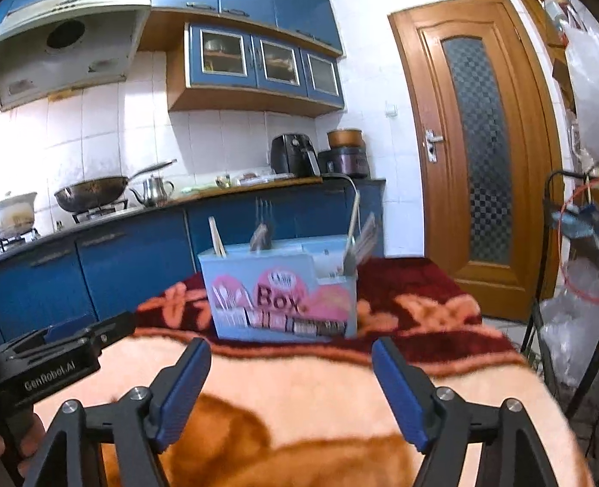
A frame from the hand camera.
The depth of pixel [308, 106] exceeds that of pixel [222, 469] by 1430 mm.
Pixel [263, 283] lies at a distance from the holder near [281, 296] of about 25 mm.
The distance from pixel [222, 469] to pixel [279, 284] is 200 mm.
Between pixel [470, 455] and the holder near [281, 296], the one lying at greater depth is the holder near [281, 296].
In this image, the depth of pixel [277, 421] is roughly 177 mm.
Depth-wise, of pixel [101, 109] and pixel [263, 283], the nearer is pixel [263, 283].
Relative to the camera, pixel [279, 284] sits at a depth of 292 mm.
